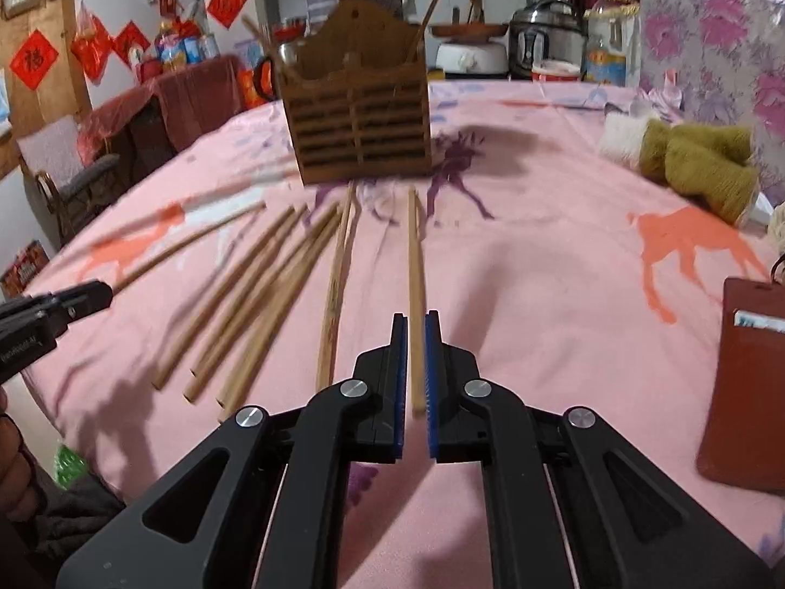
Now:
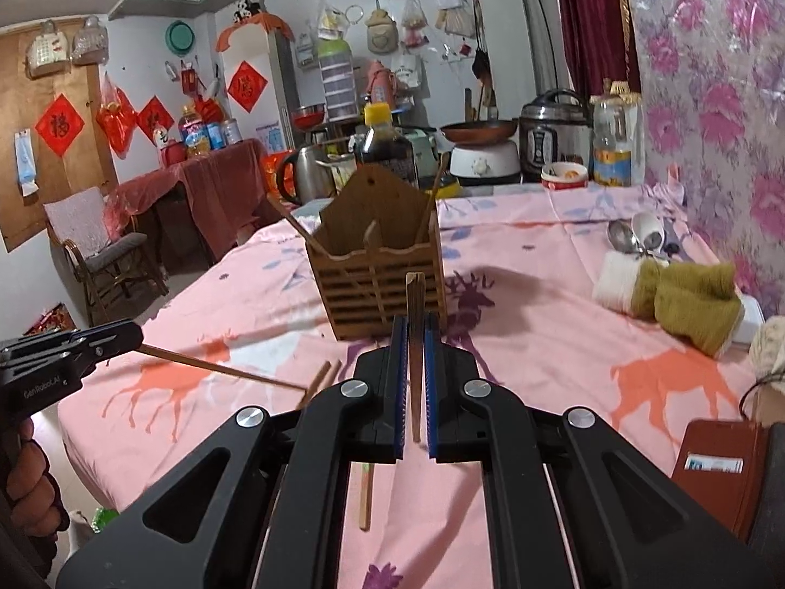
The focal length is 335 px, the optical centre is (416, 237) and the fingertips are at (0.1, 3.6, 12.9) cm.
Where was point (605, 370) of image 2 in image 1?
[621, 215]
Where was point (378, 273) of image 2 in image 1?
[356, 99]
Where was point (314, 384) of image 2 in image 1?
[271, 227]
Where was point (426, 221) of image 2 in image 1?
[415, 49]
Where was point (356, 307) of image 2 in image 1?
[330, 144]
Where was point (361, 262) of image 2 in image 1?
[338, 86]
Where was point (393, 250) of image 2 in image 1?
[376, 70]
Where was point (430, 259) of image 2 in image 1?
[418, 83]
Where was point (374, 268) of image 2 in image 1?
[352, 92]
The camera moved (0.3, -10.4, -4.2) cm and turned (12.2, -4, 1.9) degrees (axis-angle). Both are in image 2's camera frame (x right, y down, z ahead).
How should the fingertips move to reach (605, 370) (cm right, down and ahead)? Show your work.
Same point in image 1: (621, 215)
Lens distortion: too large to triangulate
Depth ≈ 27.2 cm
Right of the camera ≈ 18.6 cm
Down from the camera ≈ 13.1 cm
From the fingertips = (right, down, depth) - fingertips = (18.6, 13.1, 27.2) - (0.1, 3.6, 12.9) = (18.5, 9.5, 14.3) cm
Between the fingers? no
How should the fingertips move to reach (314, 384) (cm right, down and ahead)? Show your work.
Same point in image 1: (271, 227)
Lens distortion: too large to triangulate
Depth ≈ 33.1 cm
Right of the camera ≈ -11.3 cm
Down from the camera ≈ 16.1 cm
From the fingertips = (right, down, depth) - fingertips = (-11.3, 16.1, 33.1) - (0.1, 3.6, 12.9) = (-11.4, 12.5, 20.2) cm
Between the fingers? no
